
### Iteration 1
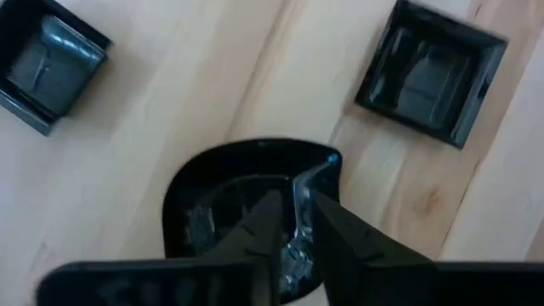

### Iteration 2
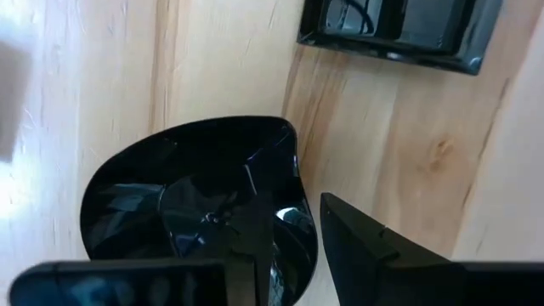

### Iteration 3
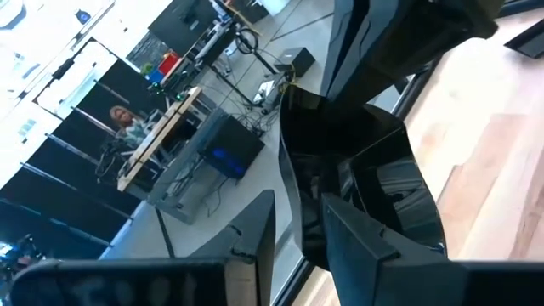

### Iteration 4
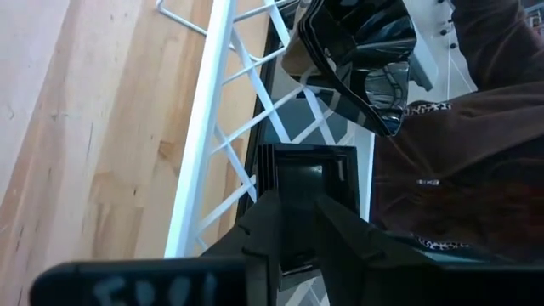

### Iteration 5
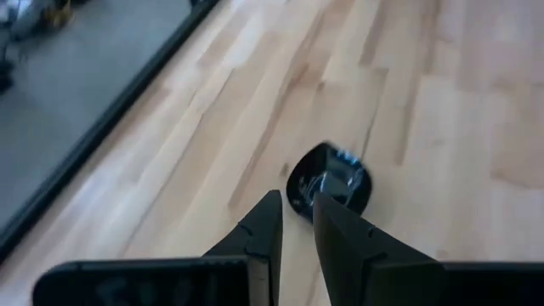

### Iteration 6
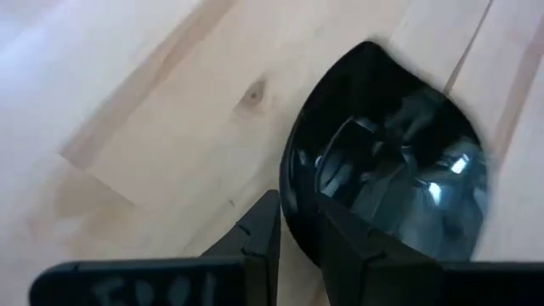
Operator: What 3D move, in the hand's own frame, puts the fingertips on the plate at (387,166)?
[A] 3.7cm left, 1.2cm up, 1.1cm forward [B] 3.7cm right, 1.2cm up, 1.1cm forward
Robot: [B]
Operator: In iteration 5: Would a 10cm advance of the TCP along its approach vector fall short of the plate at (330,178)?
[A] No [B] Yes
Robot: [B]
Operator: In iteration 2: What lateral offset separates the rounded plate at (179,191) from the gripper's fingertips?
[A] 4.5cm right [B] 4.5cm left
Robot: [B]
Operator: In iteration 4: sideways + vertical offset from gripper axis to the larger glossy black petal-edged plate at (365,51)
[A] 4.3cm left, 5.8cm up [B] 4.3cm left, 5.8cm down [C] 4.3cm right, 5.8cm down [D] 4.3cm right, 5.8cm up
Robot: [D]
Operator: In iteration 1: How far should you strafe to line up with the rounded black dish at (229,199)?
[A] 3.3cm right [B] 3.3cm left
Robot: [B]
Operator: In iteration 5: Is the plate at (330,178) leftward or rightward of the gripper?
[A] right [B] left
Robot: [A]
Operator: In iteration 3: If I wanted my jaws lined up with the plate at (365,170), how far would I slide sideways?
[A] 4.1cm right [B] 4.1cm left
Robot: [A]
